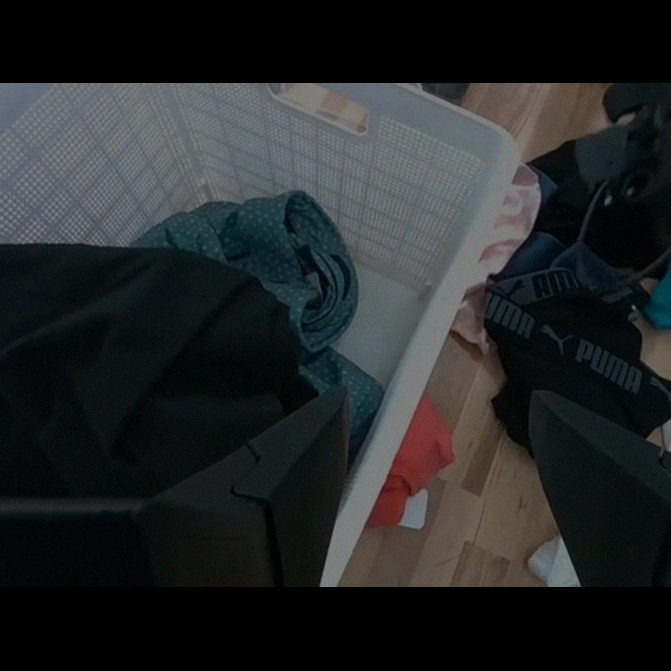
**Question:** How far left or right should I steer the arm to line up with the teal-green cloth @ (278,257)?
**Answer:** Left: 4.8in

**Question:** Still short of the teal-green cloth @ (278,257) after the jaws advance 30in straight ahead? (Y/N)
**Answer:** N

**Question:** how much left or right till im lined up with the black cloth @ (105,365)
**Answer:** Left: 6.5in

